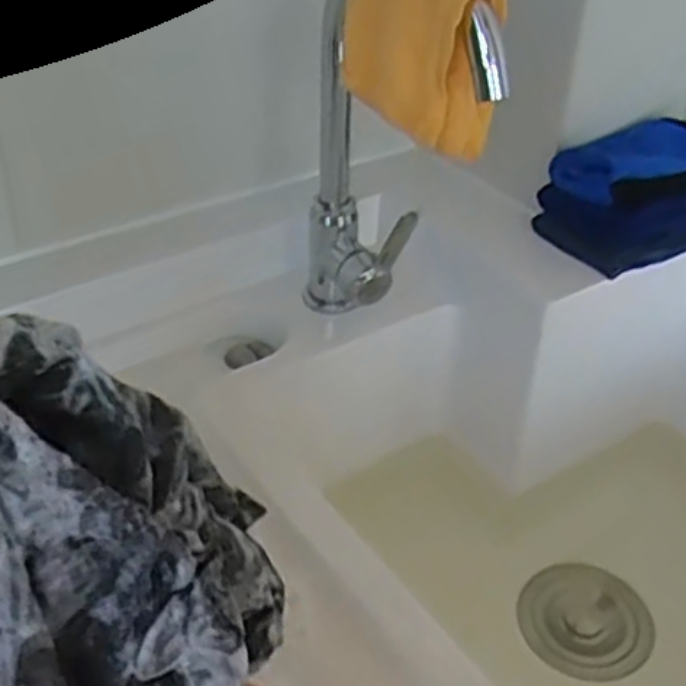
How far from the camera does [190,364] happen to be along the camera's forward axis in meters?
0.740

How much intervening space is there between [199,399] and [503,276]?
0.920 feet

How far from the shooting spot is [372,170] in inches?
33.11

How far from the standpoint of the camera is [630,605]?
76.8 centimetres

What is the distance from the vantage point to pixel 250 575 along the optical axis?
0.311 m

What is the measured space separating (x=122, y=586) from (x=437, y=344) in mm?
573

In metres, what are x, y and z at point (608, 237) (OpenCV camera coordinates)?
(0.220, -0.088, 0.745)

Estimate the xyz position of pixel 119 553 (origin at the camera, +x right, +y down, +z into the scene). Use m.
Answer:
(-0.061, 0.057, 0.253)

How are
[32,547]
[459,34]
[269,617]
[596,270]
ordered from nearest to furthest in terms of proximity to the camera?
[32,547] < [269,617] < [459,34] < [596,270]

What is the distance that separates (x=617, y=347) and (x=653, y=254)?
19.8 cm

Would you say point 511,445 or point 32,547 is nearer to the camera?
point 32,547

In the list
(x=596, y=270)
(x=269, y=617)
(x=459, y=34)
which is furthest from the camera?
(x=596, y=270)

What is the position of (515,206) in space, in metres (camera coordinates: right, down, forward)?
(0.154, -0.121, 0.802)

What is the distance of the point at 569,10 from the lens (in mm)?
706

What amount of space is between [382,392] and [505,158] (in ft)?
0.776

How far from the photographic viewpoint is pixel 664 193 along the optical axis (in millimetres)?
759

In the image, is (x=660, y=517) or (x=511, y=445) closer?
(x=511, y=445)

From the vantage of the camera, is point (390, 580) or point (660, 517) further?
point (660, 517)

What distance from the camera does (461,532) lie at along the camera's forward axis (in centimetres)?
81.7

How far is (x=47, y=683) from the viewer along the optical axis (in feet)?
0.811

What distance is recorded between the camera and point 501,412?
793 millimetres

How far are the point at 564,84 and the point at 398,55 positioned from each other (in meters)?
0.238

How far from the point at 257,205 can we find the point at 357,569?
1.238ft
